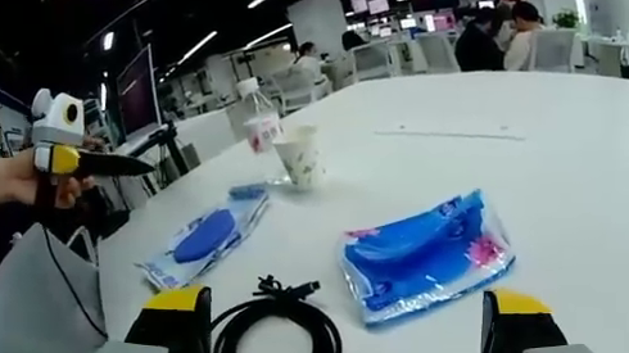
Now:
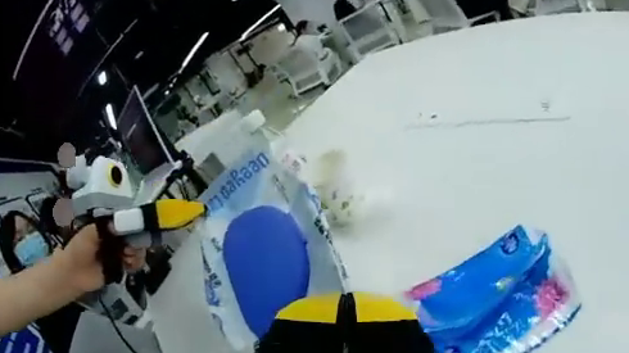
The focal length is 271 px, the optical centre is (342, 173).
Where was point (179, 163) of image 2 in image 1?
[165, 126]
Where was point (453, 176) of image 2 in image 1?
[408, 165]
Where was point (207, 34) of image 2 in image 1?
[215, 33]
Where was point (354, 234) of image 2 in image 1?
[311, 200]
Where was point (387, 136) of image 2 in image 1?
[358, 136]
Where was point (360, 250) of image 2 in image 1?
[313, 210]
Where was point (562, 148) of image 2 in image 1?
[511, 155]
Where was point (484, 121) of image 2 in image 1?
[446, 133]
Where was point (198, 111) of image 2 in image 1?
[186, 106]
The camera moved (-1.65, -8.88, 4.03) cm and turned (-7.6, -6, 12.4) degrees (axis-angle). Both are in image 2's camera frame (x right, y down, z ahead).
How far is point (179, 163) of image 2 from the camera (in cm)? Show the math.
In image 1: (165, 126)
Lens distortion: too large to triangulate
Depth by eye ≈ 61.2 cm
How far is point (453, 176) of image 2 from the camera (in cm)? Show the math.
In image 1: (408, 165)
Lens distortion: too large to triangulate
Depth by eye ≈ 32.3 cm
